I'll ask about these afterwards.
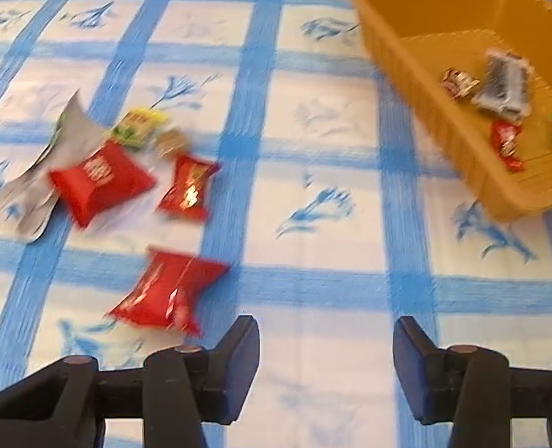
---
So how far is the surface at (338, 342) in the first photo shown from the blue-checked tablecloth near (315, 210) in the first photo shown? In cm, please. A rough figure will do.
about 10 centimeters
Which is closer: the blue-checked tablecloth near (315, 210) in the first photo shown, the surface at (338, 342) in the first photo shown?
the surface at (338, 342) in the first photo shown
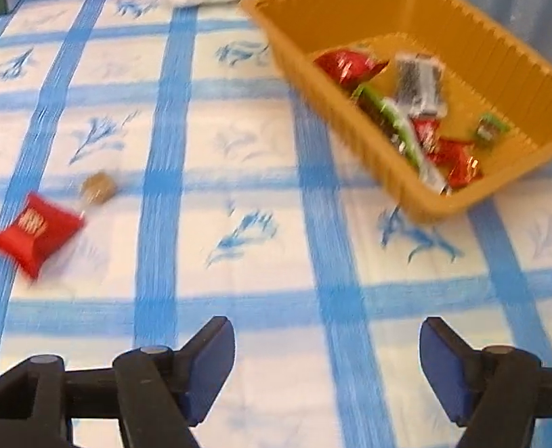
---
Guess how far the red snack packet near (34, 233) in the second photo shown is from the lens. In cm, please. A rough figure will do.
about 31 centimeters
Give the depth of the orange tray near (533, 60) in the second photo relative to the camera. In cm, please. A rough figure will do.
about 39 centimeters
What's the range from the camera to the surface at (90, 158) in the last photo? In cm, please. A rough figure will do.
about 38 centimeters
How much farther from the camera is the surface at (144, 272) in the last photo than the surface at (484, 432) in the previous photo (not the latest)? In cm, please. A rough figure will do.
26 centimeters
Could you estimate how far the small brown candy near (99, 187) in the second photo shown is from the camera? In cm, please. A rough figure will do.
about 35 centimeters
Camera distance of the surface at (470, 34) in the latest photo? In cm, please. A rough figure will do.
about 44 centimeters
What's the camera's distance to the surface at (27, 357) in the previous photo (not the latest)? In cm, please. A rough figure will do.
about 26 centimeters
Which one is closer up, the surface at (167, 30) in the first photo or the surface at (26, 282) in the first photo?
the surface at (26, 282) in the first photo
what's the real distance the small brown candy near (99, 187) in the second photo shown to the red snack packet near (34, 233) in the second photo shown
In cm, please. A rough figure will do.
about 7 centimeters
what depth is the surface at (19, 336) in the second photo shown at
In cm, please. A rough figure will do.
about 29 centimeters
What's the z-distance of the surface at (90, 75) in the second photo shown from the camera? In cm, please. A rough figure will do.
about 45 centimeters
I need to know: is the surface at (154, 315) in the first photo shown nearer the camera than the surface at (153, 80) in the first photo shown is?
yep
